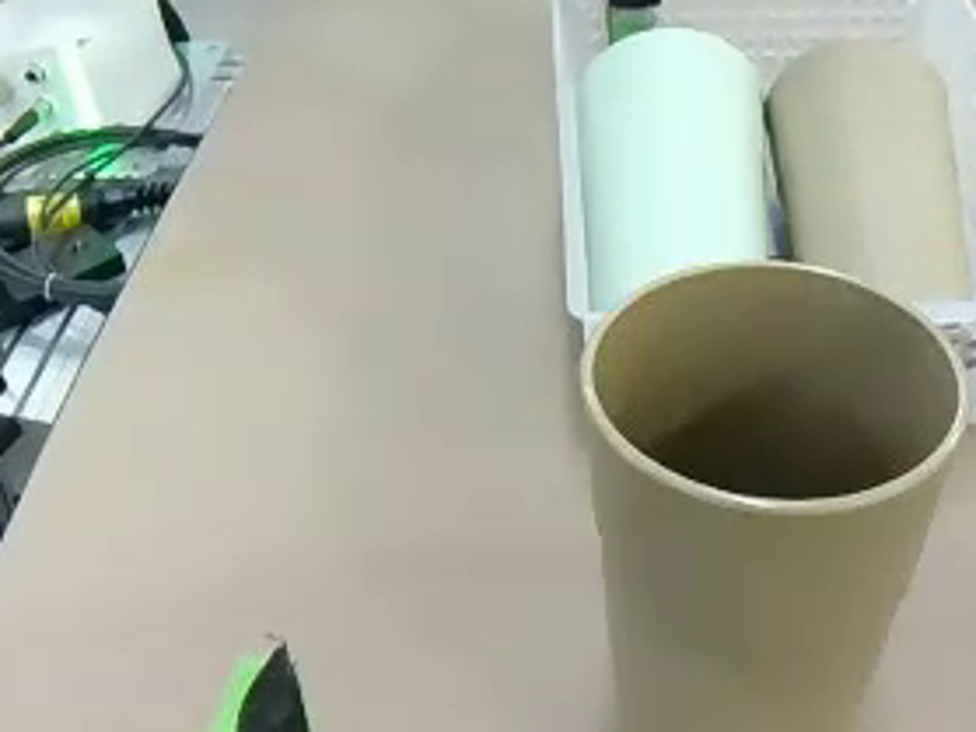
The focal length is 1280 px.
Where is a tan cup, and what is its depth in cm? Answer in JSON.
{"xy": [771, 411], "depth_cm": 33.3}
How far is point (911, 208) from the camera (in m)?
0.489
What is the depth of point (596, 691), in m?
0.398
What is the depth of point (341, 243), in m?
0.601
